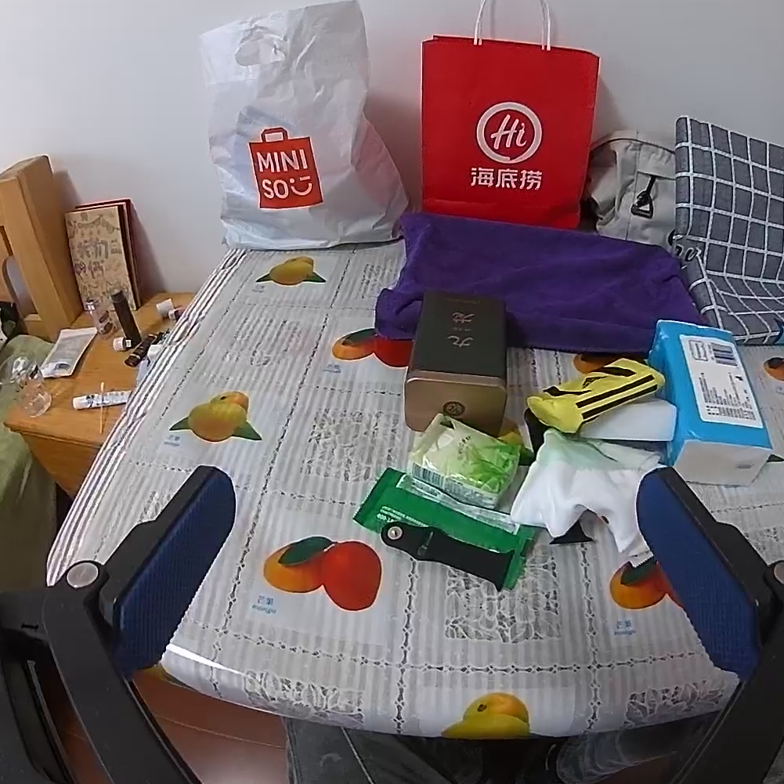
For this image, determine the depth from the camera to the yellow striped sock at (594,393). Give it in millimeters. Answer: 351
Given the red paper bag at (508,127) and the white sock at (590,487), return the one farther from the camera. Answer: red paper bag
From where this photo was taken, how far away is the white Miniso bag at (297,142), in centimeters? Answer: 50.6
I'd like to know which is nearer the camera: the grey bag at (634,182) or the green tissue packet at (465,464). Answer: green tissue packet
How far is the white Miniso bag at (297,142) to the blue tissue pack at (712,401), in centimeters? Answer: 50.3
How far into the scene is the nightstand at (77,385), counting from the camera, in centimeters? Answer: 63.6
